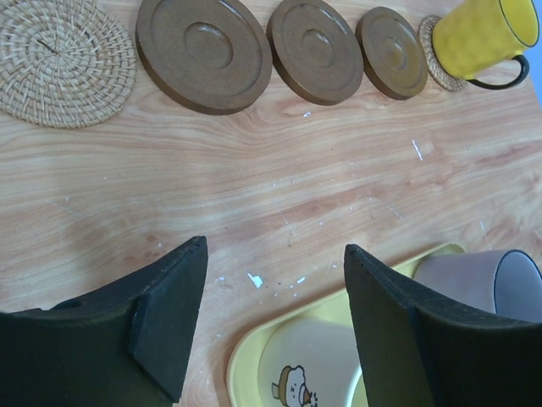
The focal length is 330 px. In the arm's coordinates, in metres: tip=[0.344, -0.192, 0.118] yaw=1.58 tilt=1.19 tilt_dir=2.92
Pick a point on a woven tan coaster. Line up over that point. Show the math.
Woven tan coaster: pixel (69, 54)
Going straight down, the gripper lands at: (205, 263)
Error right in the image ≈ -0.105 m
Error up in the image ≈ 0.126 m
Image right, in the arm's axes = (cos(yaw), sin(yaw)) = (cos(1.58), sin(1.58)) = (-0.009, 1.000)
Image up, in the arm's axes = (-sin(yaw), cos(yaw)) = (-1.000, -0.009)
Move = error right * image right + error up * image up = -0.105 * (-0.009, 1.000) + 0.126 * (-1.000, -0.009) = (-0.125, -0.106) m
Target = tip + move = (0.344, -0.192) + (-0.125, -0.106) = (0.219, -0.298) m
Distance to move = sqrt((-0.125)^2 + (-0.106)^2) = 0.164 m
Lined up before moving (within 0.02 m)? 0.164 >= 0.02, so no
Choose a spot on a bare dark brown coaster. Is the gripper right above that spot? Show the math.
Bare dark brown coaster: pixel (394, 57)
Going straight down, the gripper lands at: (205, 263)
Error right in the image ≈ 0.200 m
Error up in the image ≈ 0.245 m
Image right, in the arm's axes = (cos(yaw), sin(yaw)) = (cos(1.58), sin(1.58)) = (-0.009, 1.000)
Image up, in the arm's axes = (-sin(yaw), cos(yaw)) = (-1.000, -0.009)
Move = error right * image right + error up * image up = 0.200 * (-0.009, 1.000) + 0.245 * (-1.000, -0.009) = (-0.247, 0.198) m
Target = tip + move = (0.344, -0.192) + (-0.247, 0.198) = (0.097, 0.006) m
Distance to move = sqrt((-0.247)^2 + 0.198^2) = 0.317 m
Lined up (within 0.02 m)? 0.317 >= 0.02, so no
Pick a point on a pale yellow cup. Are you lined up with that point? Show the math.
Pale yellow cup: pixel (484, 33)
Going straight down, the gripper lands at: (205, 263)
Error right in the image ≈ 0.282 m
Error up in the image ≈ 0.269 m
Image right, in the arm's axes = (cos(yaw), sin(yaw)) = (cos(1.58), sin(1.58)) = (-0.009, 1.000)
Image up, in the arm's axes = (-sin(yaw), cos(yaw)) = (-1.000, -0.009)
Move = error right * image right + error up * image up = 0.282 * (-0.009, 1.000) + 0.269 * (-1.000, -0.009) = (-0.272, 0.280) m
Target = tip + move = (0.344, -0.192) + (-0.272, 0.280) = (0.072, 0.088) m
Distance to move = sqrt((-0.272)^2 + 0.280^2) = 0.390 m
Lined up (within 0.02 m)? 0.390 >= 0.02, so no
